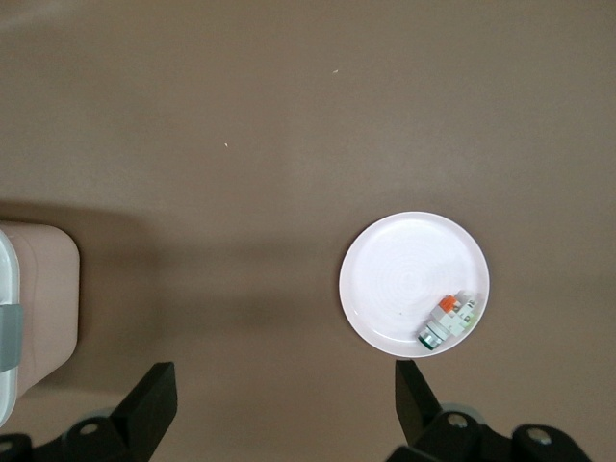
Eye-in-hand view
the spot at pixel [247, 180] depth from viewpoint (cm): 48
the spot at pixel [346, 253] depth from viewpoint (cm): 48
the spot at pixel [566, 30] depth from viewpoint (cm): 44
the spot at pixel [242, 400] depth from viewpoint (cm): 51
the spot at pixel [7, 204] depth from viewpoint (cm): 51
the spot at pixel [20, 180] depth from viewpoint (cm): 51
